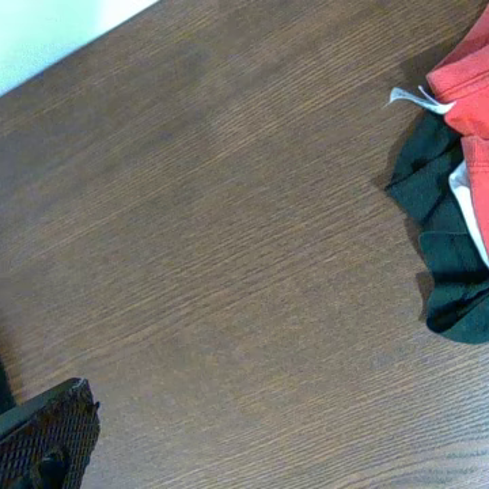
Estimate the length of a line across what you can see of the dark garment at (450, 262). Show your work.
Physical size: about 15.0 cm
Edge pixels: (414, 129), (472, 342)
Apparent size = sqrt((472 - 414)^2 + (342 - 129)^2) = 221 px
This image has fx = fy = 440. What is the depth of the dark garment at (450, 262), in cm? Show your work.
Distance from the camera = focal length * physical size / apparent size = 440 * 15.0 / 221 = 29.9 cm
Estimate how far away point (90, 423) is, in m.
0.093
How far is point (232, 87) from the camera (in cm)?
34.3
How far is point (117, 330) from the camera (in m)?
0.346
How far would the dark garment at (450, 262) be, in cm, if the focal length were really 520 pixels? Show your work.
Distance from the camera = focal length * physical size / apparent size = 520 * 15.0 / 221 = 35.3 cm
